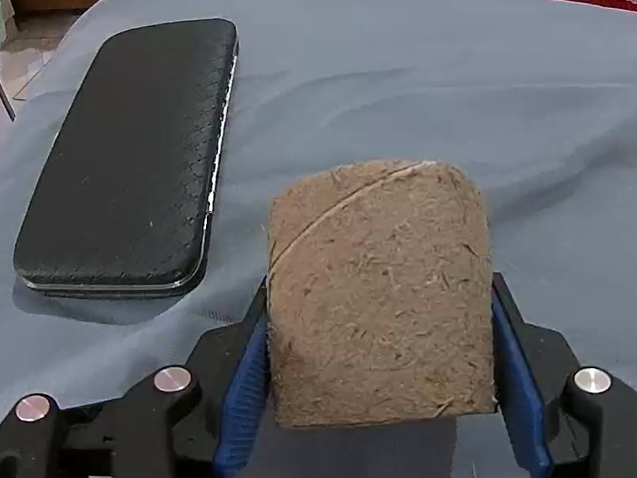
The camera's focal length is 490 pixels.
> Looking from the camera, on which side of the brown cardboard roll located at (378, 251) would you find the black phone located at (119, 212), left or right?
left
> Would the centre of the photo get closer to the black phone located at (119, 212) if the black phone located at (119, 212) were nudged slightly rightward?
yes
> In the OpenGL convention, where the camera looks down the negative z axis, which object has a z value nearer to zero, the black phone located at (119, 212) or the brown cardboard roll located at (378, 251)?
the brown cardboard roll
